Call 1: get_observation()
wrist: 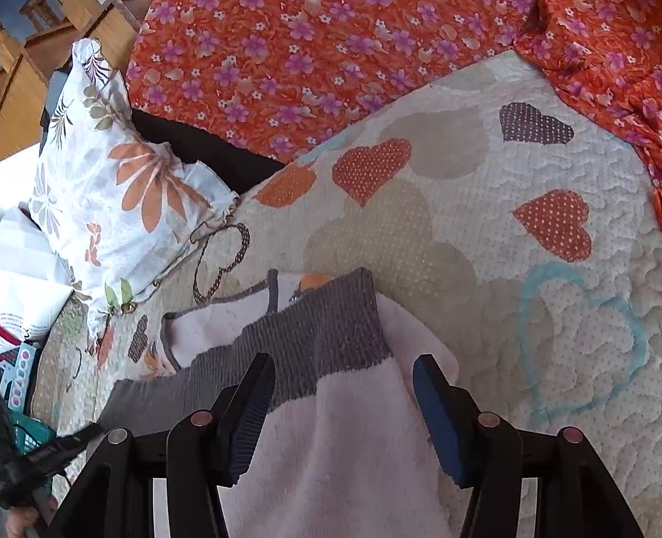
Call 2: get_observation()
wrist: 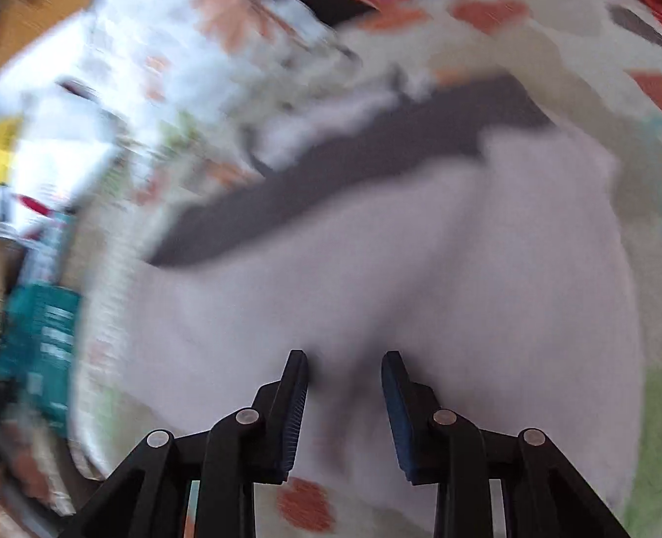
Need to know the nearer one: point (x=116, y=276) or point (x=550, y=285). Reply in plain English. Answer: Looking at point (x=116, y=276) and point (x=550, y=285), the camera sits closer to point (x=550, y=285).
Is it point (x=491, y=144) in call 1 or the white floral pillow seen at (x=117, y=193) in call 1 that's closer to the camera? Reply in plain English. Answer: When point (x=491, y=144) in call 1 and the white floral pillow seen at (x=117, y=193) in call 1 are compared by distance to the camera, the closer is point (x=491, y=144) in call 1.
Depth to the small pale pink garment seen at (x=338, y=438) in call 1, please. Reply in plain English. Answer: Seen from the camera, the small pale pink garment seen at (x=338, y=438) in call 1 lies at a depth of 13.6 centimetres.
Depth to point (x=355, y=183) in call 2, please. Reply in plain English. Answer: From the lens, point (x=355, y=183) in call 2 is about 17.7 centimetres away.
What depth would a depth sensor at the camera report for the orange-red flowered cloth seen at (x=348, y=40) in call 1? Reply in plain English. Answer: The camera depth at the orange-red flowered cloth seen at (x=348, y=40) in call 1 is 29.8 centimetres.
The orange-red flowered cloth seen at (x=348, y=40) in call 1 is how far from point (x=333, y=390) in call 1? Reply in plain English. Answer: Point (x=333, y=390) in call 1 and the orange-red flowered cloth seen at (x=348, y=40) in call 1 sit about 38.0 centimetres from each other.
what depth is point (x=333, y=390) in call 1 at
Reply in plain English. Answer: The distance from the camera to point (x=333, y=390) in call 1 is 15.8 centimetres.
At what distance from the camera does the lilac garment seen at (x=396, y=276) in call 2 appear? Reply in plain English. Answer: From where the picture was taken, the lilac garment seen at (x=396, y=276) in call 2 is about 13.2 centimetres away.
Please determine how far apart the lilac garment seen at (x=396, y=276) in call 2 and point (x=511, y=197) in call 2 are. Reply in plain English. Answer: The direct distance between the lilac garment seen at (x=396, y=276) in call 2 and point (x=511, y=197) in call 2 works out to 6.9 centimetres.
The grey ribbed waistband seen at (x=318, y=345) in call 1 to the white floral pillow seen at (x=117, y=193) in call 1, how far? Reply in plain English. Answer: Taking depth into account, the grey ribbed waistband seen at (x=318, y=345) in call 1 and the white floral pillow seen at (x=117, y=193) in call 1 are 37.1 centimetres apart.
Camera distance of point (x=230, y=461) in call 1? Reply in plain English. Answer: Relative to the camera, point (x=230, y=461) in call 1 sits at a depth of 6.2 centimetres.
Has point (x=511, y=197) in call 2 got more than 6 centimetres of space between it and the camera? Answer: yes
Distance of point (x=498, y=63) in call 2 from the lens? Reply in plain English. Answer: The camera depth at point (x=498, y=63) in call 2 is 16.1 centimetres.
